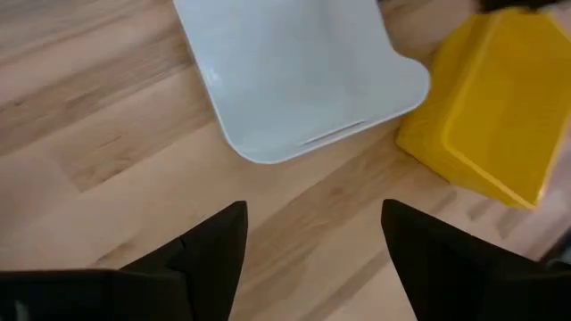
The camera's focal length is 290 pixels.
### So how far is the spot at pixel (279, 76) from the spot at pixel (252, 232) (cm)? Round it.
13

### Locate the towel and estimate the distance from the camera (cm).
Not in this picture.

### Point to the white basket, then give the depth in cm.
(303, 80), 25cm

